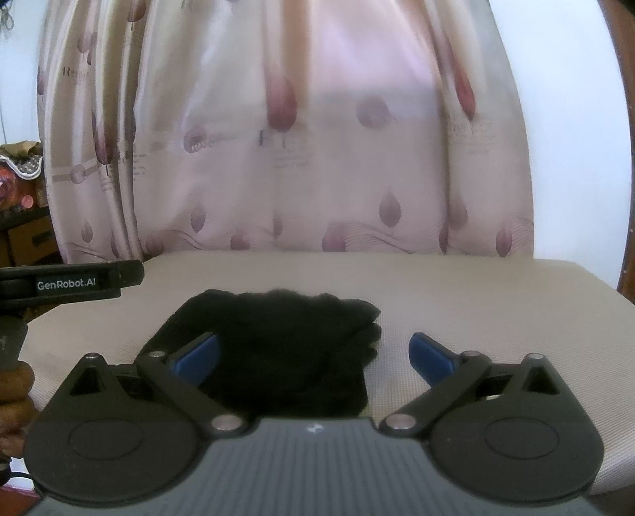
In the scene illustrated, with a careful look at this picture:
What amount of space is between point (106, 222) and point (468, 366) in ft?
3.676

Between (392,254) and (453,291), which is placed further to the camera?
(392,254)

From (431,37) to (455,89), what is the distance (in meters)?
0.137

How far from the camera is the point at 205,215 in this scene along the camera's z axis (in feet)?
2.625

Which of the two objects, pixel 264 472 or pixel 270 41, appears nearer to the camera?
pixel 264 472

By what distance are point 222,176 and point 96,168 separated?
0.516m

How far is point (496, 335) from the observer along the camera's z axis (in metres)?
0.349

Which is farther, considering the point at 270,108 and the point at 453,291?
the point at 270,108

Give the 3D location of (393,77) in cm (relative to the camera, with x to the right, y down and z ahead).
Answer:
(17.9, -41.8, 55.7)

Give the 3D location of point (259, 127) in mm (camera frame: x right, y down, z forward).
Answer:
(-135, -336, 674)

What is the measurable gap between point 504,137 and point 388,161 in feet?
0.954

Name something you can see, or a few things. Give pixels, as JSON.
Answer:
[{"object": "cloth", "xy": [286, 350]}]

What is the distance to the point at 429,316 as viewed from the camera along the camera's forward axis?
42.3 centimetres

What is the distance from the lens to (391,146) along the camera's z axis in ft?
2.038

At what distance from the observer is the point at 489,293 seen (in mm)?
473

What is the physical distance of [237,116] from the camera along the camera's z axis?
67.8 cm

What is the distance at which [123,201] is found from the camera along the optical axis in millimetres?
746

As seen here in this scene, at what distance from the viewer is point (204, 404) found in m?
0.061
